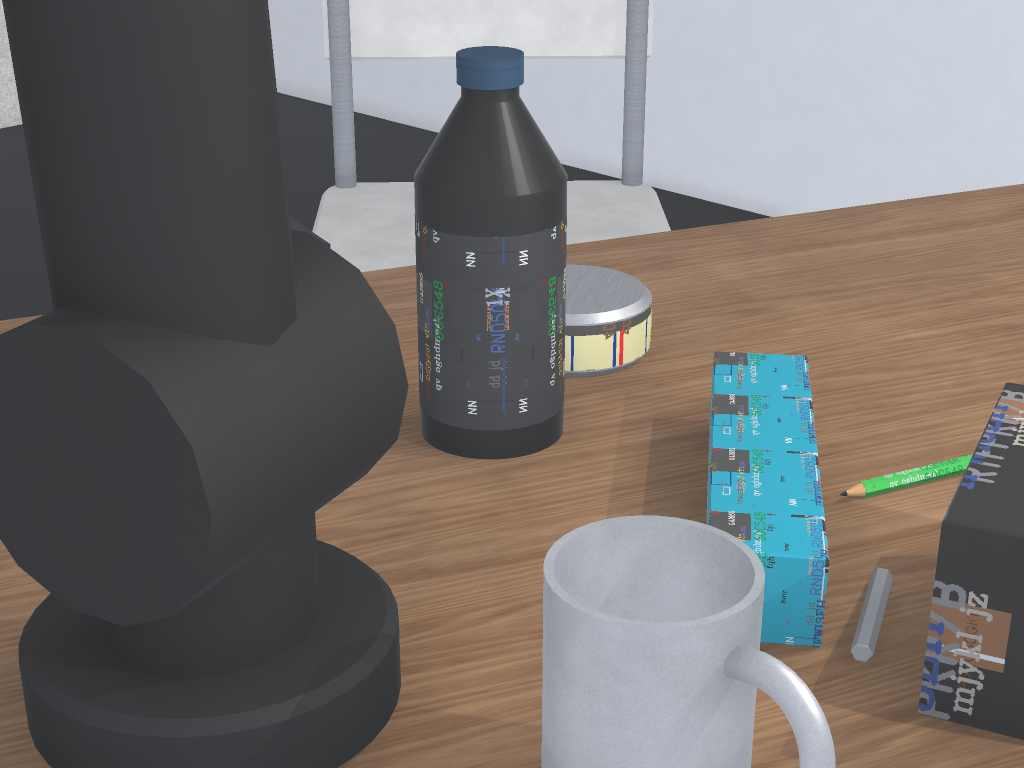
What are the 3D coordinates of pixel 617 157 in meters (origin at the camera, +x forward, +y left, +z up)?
(3.728, -0.250, 0.536)

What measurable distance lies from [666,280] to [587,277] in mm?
111

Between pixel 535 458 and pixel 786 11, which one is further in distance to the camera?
pixel 786 11

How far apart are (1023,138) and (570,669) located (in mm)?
2777

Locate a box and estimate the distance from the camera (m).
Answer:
[771,485], 0.629 m

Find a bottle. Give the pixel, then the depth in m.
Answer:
(491,270), 0.699 m

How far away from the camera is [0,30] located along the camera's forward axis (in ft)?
13.419

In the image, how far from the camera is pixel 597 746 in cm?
46.5

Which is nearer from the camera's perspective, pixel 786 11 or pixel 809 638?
pixel 809 638

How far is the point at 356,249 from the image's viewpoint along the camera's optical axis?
184.9 centimetres

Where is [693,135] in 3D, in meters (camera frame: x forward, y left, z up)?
(3.553, -0.410, 0.561)

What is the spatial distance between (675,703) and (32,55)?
0.260 metres

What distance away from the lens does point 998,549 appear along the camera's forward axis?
517mm

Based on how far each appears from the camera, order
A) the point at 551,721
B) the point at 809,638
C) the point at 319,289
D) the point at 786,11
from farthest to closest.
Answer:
the point at 786,11 > the point at 809,638 > the point at 319,289 > the point at 551,721

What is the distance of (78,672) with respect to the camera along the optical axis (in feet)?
1.692

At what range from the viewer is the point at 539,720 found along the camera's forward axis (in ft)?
1.805

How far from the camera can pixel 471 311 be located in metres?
0.708

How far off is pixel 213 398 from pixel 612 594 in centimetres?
14.5

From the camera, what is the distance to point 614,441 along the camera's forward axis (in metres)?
0.755
